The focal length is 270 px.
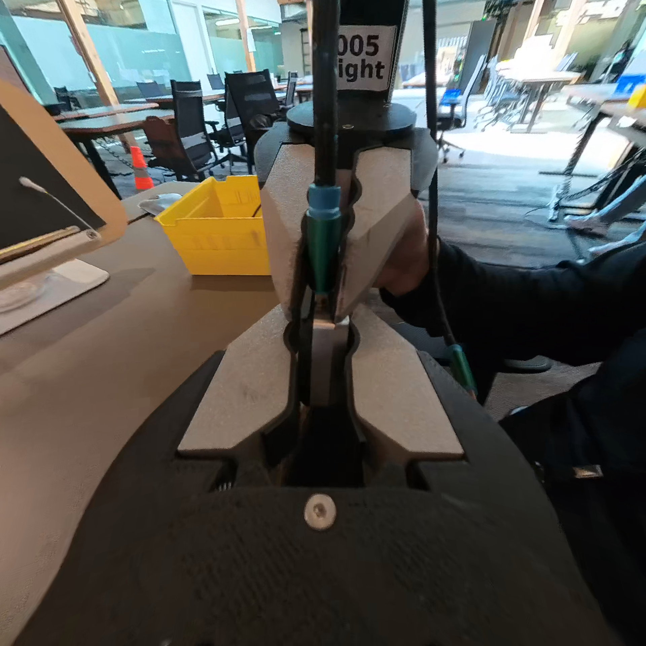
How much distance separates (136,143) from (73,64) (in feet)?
4.532

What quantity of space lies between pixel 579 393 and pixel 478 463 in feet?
0.903

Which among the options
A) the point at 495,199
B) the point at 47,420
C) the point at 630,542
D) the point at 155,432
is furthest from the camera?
the point at 495,199

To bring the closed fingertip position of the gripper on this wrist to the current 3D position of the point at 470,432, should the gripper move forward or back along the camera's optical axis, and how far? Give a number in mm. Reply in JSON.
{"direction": "back", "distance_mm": 84}

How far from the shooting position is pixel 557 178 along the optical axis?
299.6 cm

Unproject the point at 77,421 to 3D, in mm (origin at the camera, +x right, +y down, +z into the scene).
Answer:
(-246, 99, 271)

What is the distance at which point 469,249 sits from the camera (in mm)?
1973

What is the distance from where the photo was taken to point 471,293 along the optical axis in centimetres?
30.2

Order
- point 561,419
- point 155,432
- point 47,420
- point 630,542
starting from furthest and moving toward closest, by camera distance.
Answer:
point 47,420 > point 561,419 > point 630,542 > point 155,432

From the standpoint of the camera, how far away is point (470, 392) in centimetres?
16.2

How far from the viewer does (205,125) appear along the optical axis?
2.636 metres

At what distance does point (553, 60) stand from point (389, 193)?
754.2cm

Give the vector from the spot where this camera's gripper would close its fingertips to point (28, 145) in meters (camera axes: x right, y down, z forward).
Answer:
(-0.394, -0.223, 0.210)

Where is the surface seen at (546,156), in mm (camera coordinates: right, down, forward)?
(3026, -2260, 3674)

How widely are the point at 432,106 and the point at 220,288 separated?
0.357 metres

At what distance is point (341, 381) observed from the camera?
3.93 inches

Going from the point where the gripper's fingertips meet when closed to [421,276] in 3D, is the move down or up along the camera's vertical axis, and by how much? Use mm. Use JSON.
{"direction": "up", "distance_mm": 30}

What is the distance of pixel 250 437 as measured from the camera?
6.7 cm

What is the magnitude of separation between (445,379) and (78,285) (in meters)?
0.581

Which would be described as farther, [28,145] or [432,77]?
[28,145]

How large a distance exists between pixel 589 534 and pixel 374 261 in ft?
0.781

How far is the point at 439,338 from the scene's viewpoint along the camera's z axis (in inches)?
16.15

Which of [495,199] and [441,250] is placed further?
[495,199]

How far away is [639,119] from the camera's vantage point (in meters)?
1.481

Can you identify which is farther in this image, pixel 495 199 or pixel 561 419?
pixel 495 199

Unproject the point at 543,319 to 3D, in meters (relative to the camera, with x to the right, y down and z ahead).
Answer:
(0.241, -0.004, 0.296)

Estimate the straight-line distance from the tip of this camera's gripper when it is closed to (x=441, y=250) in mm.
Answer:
190
